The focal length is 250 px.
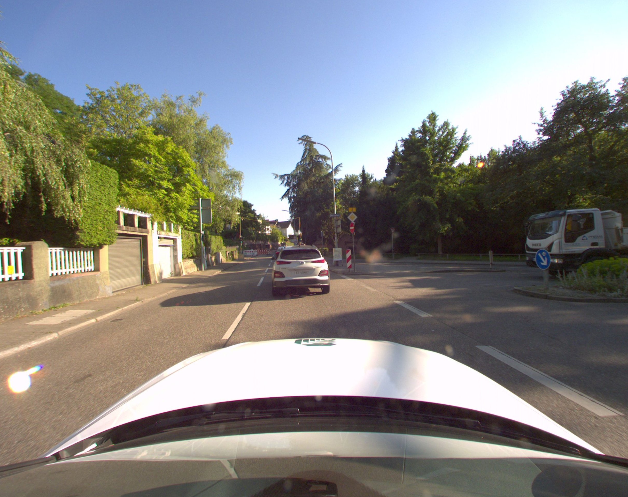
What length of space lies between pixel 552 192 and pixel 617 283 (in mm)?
16460

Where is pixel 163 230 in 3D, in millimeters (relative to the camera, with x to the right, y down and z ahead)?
(-8419, -1008, 13912)

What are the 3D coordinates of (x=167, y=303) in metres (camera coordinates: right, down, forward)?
(-4.44, 1.63, 7.55)

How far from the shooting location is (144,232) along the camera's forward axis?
1185cm

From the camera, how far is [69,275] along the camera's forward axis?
7.55 meters

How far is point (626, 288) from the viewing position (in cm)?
670

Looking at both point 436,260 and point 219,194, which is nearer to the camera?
point 436,260

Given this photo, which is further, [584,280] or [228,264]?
[228,264]

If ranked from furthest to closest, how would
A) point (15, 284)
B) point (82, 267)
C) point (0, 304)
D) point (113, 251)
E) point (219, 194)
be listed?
point (219, 194) → point (113, 251) → point (82, 267) → point (15, 284) → point (0, 304)

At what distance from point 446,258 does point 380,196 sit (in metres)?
9.55

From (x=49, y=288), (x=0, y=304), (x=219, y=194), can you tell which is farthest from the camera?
(x=219, y=194)

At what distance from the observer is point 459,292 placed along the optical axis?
25.6ft

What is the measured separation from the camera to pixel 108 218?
8.66 metres

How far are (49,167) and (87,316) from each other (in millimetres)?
3576

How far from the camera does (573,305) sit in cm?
599

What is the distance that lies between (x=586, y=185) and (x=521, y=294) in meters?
20.8

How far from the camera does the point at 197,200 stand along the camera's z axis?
18.9m

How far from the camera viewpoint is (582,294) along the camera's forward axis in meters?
6.68

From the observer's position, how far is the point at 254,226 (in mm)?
71168

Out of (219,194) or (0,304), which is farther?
(219,194)

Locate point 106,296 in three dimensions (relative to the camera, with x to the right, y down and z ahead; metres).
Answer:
(-7.39, 1.69, 8.89)

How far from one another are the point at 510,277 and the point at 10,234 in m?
19.9

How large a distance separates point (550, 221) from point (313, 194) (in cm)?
4260
